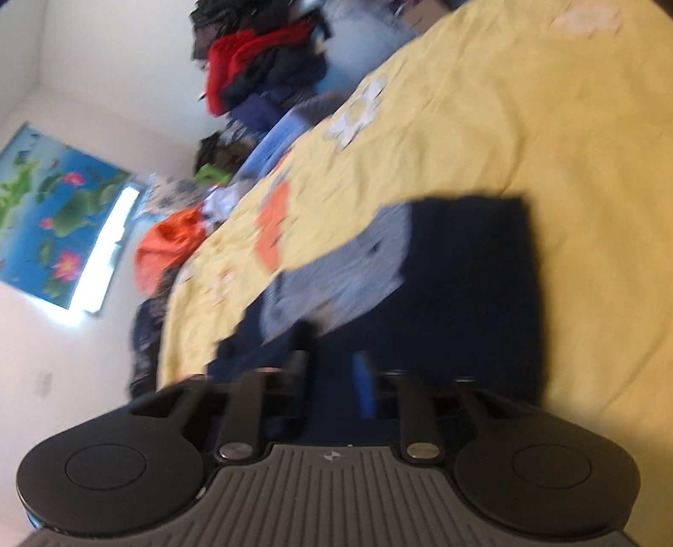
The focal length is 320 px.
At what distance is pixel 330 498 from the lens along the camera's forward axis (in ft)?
0.144

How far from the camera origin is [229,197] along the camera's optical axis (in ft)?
2.381

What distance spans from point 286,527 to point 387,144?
0.950 feet

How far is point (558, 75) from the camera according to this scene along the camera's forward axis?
0.464ft

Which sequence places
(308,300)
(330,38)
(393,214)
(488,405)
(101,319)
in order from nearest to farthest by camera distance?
(488,405), (393,214), (308,300), (330,38), (101,319)

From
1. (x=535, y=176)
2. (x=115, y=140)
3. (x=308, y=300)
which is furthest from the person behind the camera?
(x=115, y=140)

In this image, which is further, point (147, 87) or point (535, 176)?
point (147, 87)

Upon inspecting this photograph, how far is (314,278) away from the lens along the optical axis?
0.299 metres

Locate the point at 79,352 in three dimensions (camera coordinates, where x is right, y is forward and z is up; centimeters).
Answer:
(-168.9, 153.8, -50.2)

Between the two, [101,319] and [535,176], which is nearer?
[535,176]

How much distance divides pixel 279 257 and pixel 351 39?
1.318 meters

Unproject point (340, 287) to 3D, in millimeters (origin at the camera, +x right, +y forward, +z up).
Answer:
(3, 258, -11)

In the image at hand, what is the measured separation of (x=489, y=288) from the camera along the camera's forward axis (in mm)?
145

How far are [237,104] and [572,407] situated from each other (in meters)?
1.622

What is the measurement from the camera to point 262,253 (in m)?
0.424

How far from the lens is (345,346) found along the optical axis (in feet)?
0.683

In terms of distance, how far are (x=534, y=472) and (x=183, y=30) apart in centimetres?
246.2

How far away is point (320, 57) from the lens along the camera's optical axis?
1.236 meters

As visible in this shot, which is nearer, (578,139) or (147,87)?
(578,139)

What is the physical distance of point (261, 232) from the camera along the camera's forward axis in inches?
17.89

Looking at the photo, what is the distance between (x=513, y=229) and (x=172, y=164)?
2.808m

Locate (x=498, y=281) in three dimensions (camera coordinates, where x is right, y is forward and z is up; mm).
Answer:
(80, 143, -3)

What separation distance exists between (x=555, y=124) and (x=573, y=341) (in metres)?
0.125
